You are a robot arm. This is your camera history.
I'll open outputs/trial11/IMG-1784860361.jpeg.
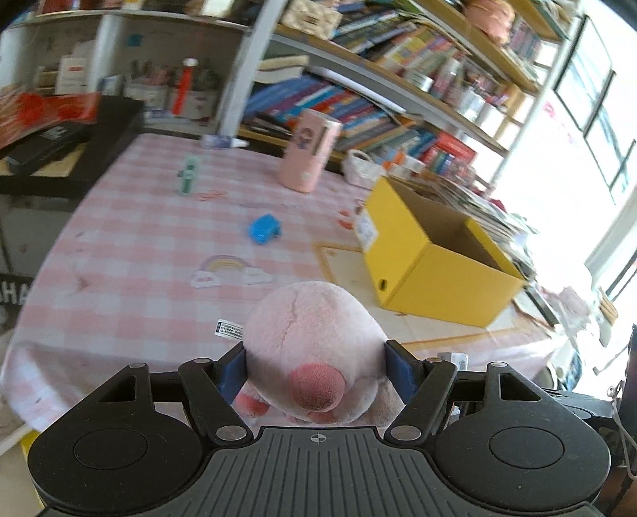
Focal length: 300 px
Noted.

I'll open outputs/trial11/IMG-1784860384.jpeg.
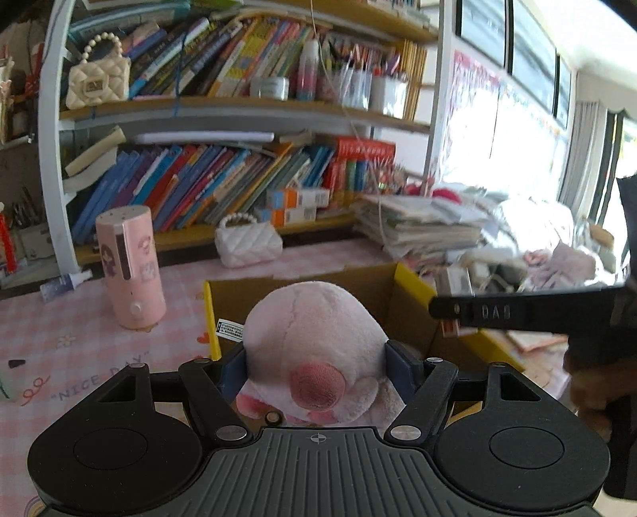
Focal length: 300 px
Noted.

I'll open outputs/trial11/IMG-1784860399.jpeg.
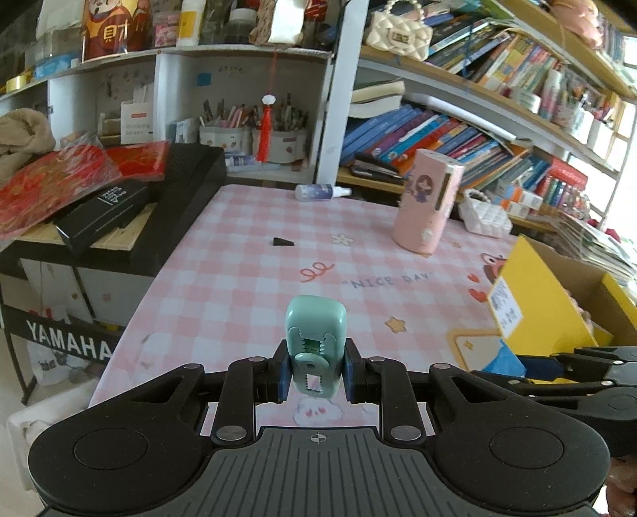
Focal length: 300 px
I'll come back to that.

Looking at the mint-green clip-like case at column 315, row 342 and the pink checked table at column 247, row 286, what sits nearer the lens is the mint-green clip-like case.
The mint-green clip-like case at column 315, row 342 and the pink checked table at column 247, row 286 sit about 254 mm from each other.
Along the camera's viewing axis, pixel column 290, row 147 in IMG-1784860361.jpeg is 558 mm out.
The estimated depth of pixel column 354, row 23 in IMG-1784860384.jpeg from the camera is 581 mm.
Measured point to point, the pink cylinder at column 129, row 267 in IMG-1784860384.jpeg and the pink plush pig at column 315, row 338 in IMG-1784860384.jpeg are 325 mm apart.
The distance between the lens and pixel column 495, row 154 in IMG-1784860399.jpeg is 647 mm.
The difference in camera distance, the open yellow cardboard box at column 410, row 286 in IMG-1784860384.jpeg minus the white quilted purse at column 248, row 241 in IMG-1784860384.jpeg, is -215 mm.
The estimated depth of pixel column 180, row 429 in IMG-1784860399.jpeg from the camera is 57 mm.
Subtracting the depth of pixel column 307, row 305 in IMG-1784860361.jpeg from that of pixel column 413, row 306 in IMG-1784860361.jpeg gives 288 mm.
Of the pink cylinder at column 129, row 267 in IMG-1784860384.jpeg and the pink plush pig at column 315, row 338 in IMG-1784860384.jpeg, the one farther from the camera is the pink cylinder.
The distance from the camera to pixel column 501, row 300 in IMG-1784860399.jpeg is 370 mm.
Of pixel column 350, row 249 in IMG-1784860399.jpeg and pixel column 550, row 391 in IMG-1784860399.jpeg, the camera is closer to pixel column 550, row 391 in IMG-1784860399.jpeg.
